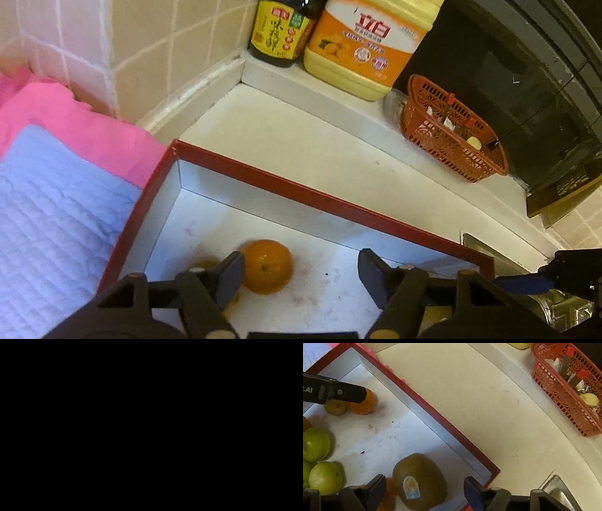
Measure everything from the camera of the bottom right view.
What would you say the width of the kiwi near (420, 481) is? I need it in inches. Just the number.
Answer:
2.1
